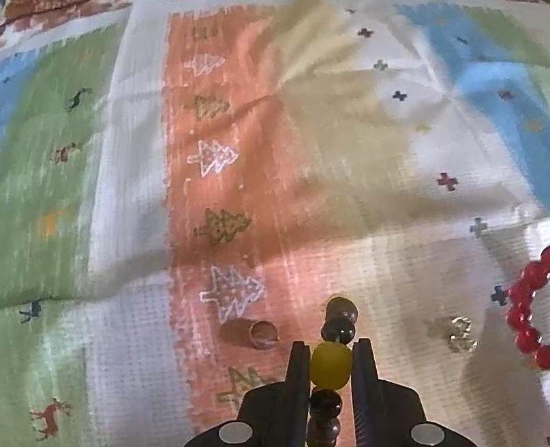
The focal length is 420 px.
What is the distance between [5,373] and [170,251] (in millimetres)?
156

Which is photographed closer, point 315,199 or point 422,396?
point 422,396

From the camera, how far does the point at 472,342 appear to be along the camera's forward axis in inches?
10.17

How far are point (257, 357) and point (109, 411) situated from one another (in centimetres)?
10.4

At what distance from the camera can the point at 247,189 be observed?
0.336 m

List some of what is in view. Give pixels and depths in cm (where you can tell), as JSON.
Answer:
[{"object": "small ring", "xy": [260, 334]}, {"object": "striped cloth", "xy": [132, 159], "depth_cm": 35.2}, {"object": "brown-and-yellow bead bracelet", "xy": [330, 364]}]

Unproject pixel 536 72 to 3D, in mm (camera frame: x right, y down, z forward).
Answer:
(335, -207, 447)

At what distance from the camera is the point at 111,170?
0.345 meters

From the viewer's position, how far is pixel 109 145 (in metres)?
0.362

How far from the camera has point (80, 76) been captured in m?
0.427

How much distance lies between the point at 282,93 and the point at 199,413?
0.299 metres

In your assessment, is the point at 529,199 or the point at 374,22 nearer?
the point at 529,199

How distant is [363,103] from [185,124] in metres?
0.170

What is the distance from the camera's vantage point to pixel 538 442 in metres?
0.207

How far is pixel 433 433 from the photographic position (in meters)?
0.070

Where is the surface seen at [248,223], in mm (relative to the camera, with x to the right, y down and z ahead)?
(-20, 0, 318)

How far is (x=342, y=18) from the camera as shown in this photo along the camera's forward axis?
18.55 inches
